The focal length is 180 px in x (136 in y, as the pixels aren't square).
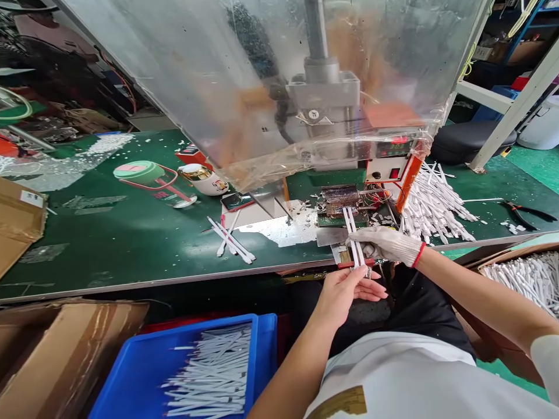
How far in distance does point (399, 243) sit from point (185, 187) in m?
0.642

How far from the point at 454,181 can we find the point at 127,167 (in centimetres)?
88.1

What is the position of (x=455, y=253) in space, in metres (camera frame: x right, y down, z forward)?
(1.086, 0.388, 0.883)

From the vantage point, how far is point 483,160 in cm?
39.9

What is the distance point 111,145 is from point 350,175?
1.211 meters

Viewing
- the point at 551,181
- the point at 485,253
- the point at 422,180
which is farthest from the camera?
the point at 551,181

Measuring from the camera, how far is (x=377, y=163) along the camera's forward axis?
26.4 centimetres

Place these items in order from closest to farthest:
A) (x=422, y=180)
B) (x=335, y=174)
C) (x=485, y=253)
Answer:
(x=335, y=174), (x=422, y=180), (x=485, y=253)

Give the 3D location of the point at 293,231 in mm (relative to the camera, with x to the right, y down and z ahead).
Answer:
(38, 77, 497)

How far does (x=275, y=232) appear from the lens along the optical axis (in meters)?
0.516

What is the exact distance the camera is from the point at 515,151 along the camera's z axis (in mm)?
1159

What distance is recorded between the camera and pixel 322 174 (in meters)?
0.295

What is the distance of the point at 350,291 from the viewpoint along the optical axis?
25.8cm

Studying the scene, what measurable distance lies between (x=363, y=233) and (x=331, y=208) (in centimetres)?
12.2

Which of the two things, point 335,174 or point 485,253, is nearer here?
point 335,174

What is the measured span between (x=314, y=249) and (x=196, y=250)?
28.9 cm

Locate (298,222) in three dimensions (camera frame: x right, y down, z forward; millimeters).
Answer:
(51, 48, 515)

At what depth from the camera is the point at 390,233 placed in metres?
0.288

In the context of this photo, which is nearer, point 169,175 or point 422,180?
point 422,180

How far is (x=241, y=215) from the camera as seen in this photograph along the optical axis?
59.9 centimetres

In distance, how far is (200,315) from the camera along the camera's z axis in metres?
1.349

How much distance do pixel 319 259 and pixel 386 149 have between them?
0.342 meters
